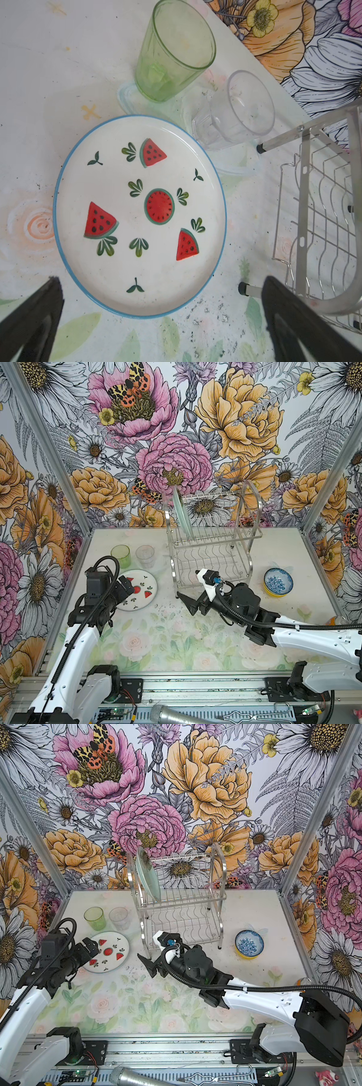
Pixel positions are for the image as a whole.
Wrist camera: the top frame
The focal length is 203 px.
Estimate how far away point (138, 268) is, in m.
0.217
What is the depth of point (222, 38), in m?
0.405
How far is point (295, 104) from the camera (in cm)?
48.8
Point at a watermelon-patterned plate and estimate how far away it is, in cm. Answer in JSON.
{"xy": [141, 216], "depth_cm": 23.2}
